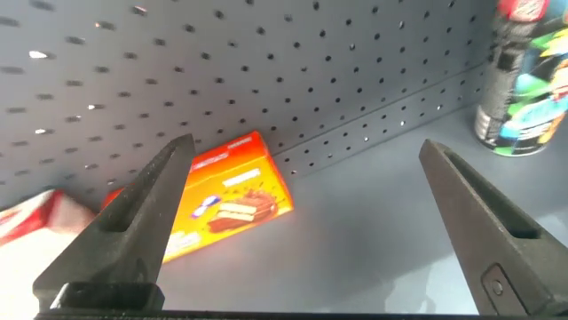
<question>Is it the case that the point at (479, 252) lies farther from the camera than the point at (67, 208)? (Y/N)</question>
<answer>N</answer>
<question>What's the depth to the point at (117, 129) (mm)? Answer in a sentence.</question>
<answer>Looking through the camera, the point at (117, 129) is about 259 millimeters away.</answer>
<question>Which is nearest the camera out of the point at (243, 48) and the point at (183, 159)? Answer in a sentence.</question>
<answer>Checking the point at (243, 48) against the point at (183, 159), the one with less depth is the point at (183, 159).</answer>
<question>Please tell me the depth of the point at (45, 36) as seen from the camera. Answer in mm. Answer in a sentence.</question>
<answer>The point at (45, 36) sits 195 millimeters from the camera.</answer>
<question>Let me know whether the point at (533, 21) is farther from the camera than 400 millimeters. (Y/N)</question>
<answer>N</answer>
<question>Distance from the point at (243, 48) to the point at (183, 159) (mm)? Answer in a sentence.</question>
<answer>Measured in 3D, the distance from the point at (183, 159) to the point at (243, 48) is 157 millimeters.</answer>
